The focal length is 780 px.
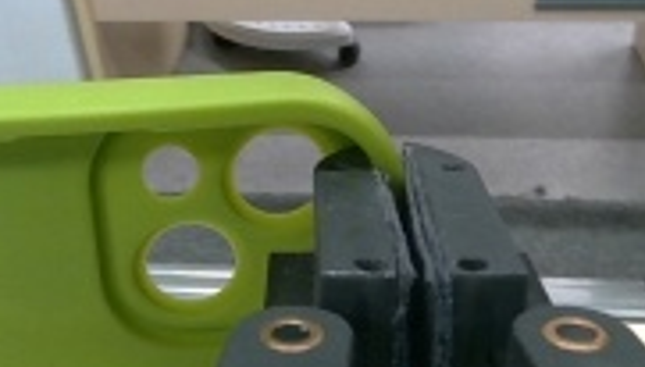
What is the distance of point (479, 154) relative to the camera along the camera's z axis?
158.9cm

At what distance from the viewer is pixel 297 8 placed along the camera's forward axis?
1356 mm

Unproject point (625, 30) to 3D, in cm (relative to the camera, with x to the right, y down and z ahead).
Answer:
(79.0, -40.1, 200.6)

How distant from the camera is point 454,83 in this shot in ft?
5.994

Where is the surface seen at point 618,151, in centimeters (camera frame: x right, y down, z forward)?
(60.4, -6.6, 158.0)

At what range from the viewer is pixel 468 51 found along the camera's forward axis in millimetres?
1940

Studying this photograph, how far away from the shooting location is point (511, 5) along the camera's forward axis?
4.283 ft

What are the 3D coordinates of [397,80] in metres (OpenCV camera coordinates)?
(0.178, -0.248, 1.850)

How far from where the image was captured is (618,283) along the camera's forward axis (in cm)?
127.6

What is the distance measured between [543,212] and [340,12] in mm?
525

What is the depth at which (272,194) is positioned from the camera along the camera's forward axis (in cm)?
151.5

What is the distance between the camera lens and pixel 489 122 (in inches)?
66.26

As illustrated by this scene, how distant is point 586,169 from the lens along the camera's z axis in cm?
153.6
